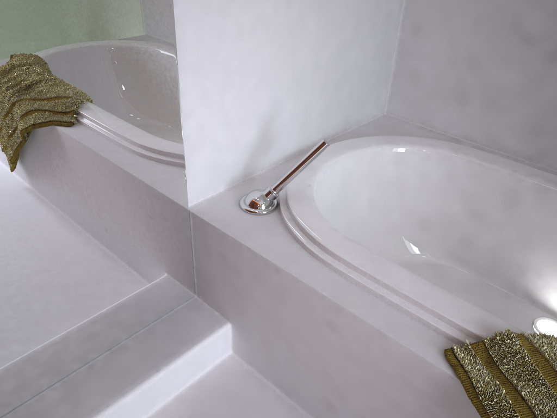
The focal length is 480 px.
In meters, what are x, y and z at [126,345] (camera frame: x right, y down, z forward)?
(-0.43, 0.38, 1.36)

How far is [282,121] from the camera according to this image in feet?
5.04

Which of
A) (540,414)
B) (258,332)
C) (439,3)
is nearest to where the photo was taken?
(540,414)

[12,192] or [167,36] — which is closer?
[12,192]

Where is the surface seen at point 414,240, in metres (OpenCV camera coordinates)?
(0.51, 0.12, 1.81)

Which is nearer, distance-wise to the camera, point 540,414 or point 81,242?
point 540,414

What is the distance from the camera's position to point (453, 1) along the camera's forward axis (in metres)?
1.67

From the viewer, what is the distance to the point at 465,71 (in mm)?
1730

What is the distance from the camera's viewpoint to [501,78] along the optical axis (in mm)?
1654

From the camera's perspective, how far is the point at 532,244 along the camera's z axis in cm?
159

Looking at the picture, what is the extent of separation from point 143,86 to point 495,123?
1.26 metres

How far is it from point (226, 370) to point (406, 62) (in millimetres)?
1311

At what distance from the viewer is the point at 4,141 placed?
2.97 ft

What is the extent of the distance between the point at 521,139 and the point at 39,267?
5.11 feet

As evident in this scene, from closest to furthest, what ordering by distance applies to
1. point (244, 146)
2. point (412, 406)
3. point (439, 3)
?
point (412, 406)
point (244, 146)
point (439, 3)

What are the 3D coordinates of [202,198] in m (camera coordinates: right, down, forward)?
(-0.22, -0.03, 1.40)

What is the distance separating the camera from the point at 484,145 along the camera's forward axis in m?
1.78

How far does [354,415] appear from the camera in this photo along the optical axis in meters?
1.19

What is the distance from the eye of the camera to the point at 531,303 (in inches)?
64.4

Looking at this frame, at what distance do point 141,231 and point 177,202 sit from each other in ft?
0.41

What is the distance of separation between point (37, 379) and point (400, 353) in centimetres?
88

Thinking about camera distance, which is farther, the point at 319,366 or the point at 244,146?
the point at 244,146

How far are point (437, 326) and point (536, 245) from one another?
0.78 metres
